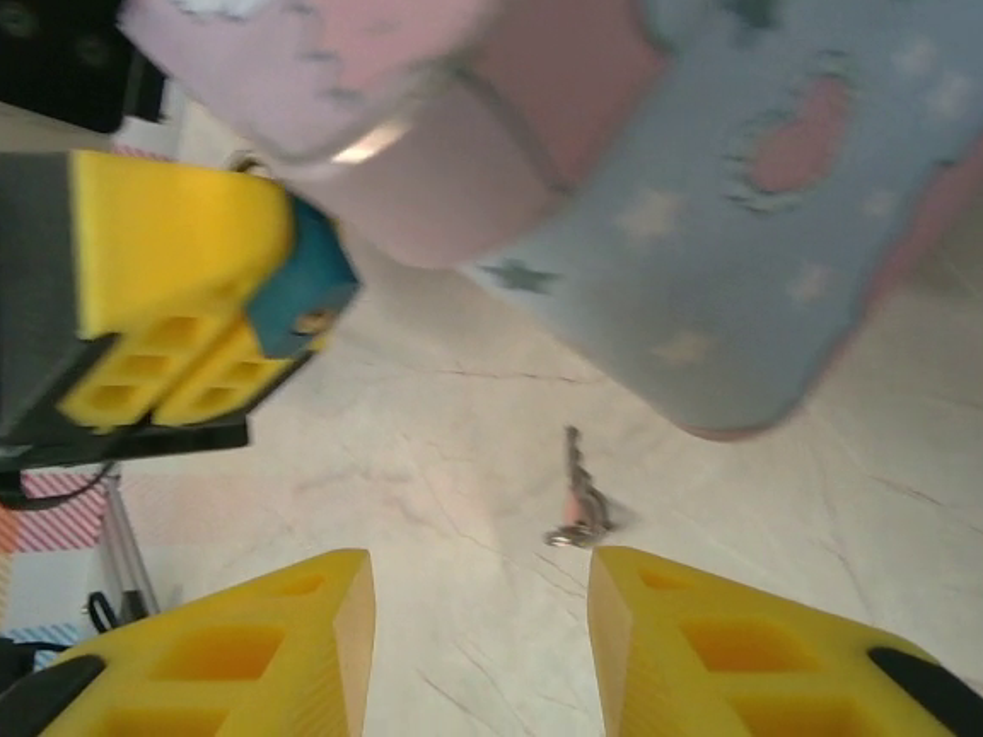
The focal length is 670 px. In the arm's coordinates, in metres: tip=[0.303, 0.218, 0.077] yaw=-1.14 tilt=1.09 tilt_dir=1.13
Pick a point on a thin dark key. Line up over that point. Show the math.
Thin dark key: pixel (577, 500)
Where the gripper would land: (748, 561)
Error right in the image ≈ -0.046 m
Error up in the image ≈ 0.015 m
Image right, in the arm's axes = (cos(yaw), sin(yaw)) = (cos(-1.14), sin(-1.14)) = (0.418, -0.909)
Image up, in the arm's axes = (-sin(yaw), cos(yaw)) = (0.909, 0.418)
Move = error right * image right + error up * image up = -0.046 * (0.418, -0.909) + 0.015 * (0.909, 0.418) = (-0.006, 0.048) m
New position = tip + move = (0.303, 0.218) + (-0.006, 0.048) = (0.297, 0.266) m
Distance to move = sqrt((-0.006)^2 + 0.048^2) = 0.048 m
Lined up before the move (within 0.02 m)? 0.048 >= 0.02, so no
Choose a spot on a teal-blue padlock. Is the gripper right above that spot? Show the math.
Teal-blue padlock: pixel (301, 295)
Where the gripper would land: (748, 561)
Error right in the image ≈ -0.033 m
Error up in the image ≈ 0.049 m
Image right, in the arm's axes = (cos(yaw), sin(yaw)) = (cos(-1.14), sin(-1.14)) = (0.418, -0.909)
Image up, in the arm's axes = (-sin(yaw), cos(yaw)) = (0.909, 0.418)
Move = error right * image right + error up * image up = -0.033 * (0.418, -0.909) + 0.049 * (0.909, 0.418) = (0.031, 0.050) m
New position = tip + move = (0.303, 0.218) + (0.031, 0.050) = (0.334, 0.268) m
Distance to move = sqrt(0.031^2 + 0.050^2) = 0.059 m
Lined up (within 0.02 m)? 0.059 >= 0.02, so no
